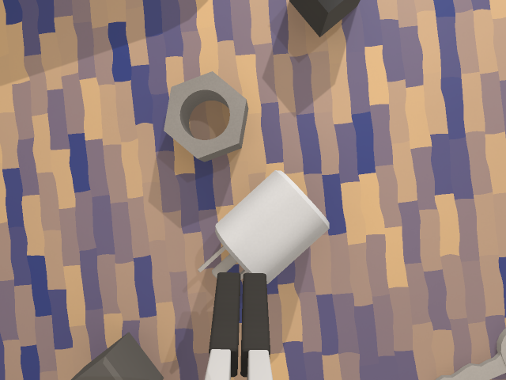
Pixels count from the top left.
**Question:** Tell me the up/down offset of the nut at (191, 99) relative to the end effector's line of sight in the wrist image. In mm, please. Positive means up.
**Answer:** 43

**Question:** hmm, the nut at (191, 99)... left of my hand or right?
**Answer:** left

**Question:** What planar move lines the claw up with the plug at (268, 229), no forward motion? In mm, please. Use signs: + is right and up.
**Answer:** [9, 10]

